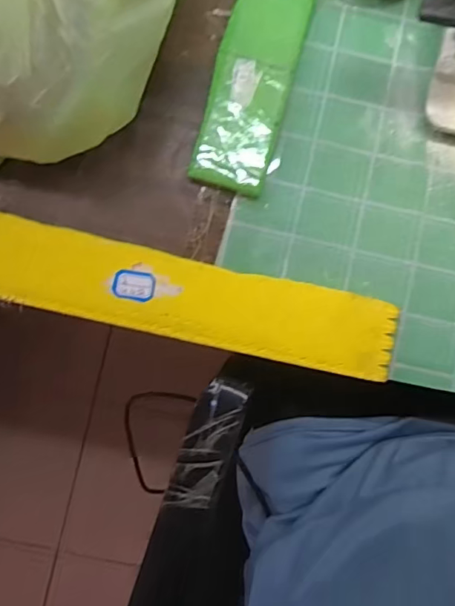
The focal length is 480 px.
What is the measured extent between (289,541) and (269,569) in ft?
0.082

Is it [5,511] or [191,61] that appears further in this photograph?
[5,511]

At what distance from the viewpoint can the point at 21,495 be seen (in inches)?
62.63

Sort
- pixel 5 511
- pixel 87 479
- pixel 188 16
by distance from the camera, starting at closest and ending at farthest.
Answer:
pixel 188 16
pixel 87 479
pixel 5 511

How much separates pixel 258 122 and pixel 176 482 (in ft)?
0.952

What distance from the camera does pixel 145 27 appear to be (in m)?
0.317

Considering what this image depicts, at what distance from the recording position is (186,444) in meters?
0.414

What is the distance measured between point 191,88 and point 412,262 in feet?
0.708

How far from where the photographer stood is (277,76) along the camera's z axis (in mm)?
350

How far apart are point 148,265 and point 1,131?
12.4cm

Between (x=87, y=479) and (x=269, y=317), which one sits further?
(x=87, y=479)

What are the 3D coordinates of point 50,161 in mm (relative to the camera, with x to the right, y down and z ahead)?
(-120, -101, 351)

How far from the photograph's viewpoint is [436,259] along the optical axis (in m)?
0.347

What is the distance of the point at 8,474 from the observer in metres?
1.525

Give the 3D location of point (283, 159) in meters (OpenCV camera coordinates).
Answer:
(0.044, -0.111, 0.359)

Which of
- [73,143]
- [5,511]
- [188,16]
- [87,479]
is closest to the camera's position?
[73,143]

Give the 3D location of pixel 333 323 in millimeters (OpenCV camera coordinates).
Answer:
(77, 13, 341)

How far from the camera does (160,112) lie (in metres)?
0.366

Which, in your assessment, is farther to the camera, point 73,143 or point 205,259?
point 205,259

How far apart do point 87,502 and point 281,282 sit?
38.18 inches

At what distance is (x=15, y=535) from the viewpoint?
159.8 cm

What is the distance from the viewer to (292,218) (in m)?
0.359

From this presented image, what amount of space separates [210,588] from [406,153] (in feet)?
1.366
